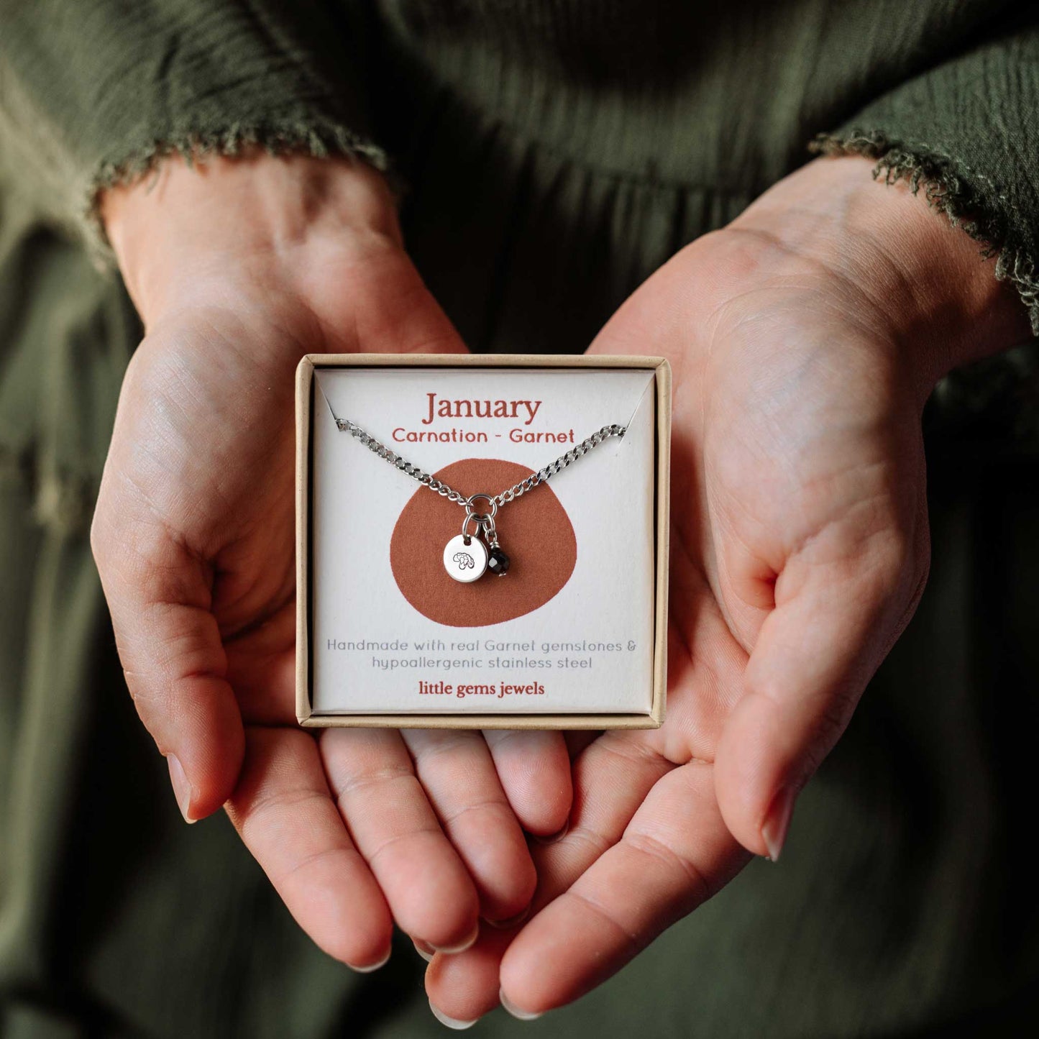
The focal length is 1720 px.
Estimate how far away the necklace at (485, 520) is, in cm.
41.3
